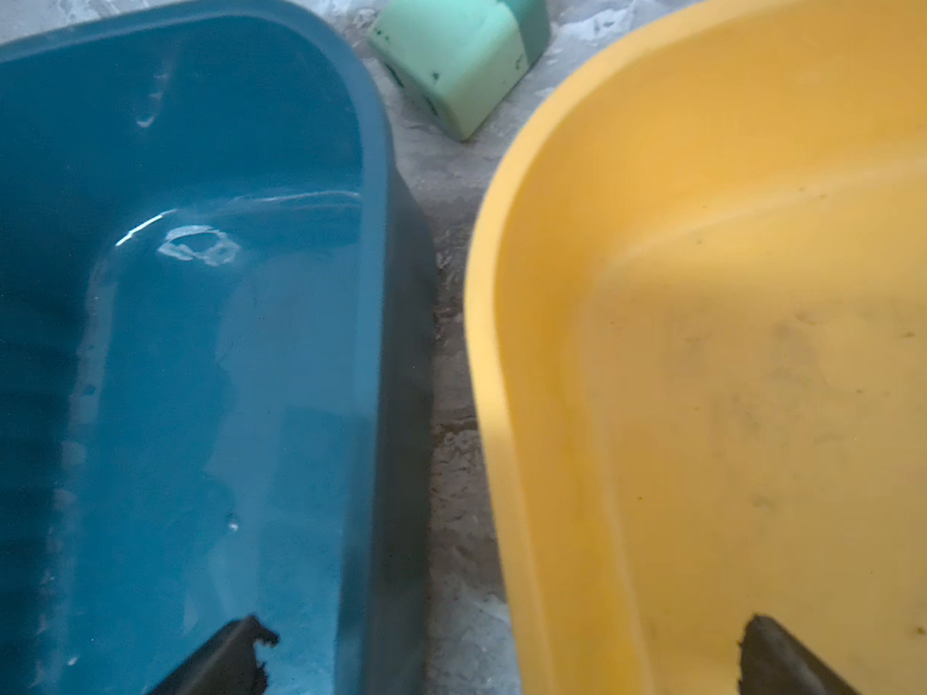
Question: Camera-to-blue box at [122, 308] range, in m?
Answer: 0.198m

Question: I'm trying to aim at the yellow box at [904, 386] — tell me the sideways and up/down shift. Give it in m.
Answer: right: 0.101m / up: 0.025m

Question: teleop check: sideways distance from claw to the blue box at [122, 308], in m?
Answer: left: 0.153m

